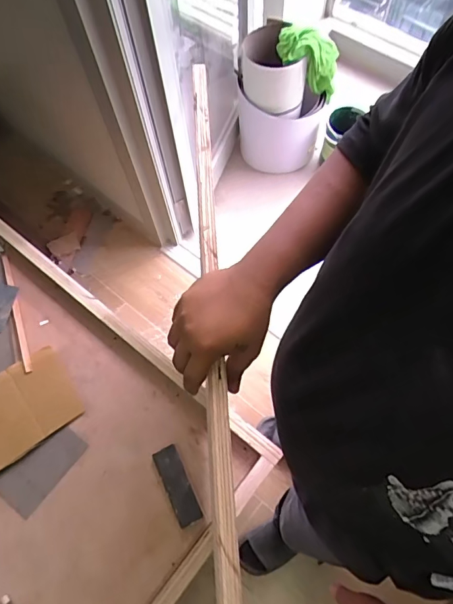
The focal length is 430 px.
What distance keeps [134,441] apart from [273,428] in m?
0.46

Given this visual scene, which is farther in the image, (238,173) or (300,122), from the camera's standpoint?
(238,173)

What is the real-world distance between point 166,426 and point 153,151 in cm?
83.7

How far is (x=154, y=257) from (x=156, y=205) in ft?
0.63

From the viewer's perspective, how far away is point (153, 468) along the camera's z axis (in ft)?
3.19

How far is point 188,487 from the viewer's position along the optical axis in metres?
0.95

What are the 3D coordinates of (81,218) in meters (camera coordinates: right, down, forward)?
(-0.535, -0.311, 1.582)

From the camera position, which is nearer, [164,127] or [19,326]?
[19,326]

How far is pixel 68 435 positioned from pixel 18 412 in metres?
0.13

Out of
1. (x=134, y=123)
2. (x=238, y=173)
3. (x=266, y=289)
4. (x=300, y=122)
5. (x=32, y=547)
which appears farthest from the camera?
(x=238, y=173)

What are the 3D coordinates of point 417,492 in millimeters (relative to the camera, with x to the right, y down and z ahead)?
(108, 108, 243)

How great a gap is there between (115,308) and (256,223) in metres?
0.68

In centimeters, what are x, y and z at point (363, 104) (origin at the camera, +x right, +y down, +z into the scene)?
(64.2, -92.5, 199.8)

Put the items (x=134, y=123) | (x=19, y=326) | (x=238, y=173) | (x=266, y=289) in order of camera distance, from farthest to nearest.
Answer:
1. (x=238, y=173)
2. (x=134, y=123)
3. (x=19, y=326)
4. (x=266, y=289)

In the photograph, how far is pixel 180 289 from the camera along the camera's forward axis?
1526 mm

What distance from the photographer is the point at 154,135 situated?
130.5cm

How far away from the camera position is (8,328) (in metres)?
1.13

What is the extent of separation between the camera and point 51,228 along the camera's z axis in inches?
61.94

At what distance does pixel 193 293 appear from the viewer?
44.7 cm

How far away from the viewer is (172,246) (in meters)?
1.58

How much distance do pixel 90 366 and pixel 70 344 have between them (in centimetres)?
8.5

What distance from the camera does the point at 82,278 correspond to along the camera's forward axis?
59.88 inches

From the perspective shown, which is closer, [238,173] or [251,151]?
[251,151]
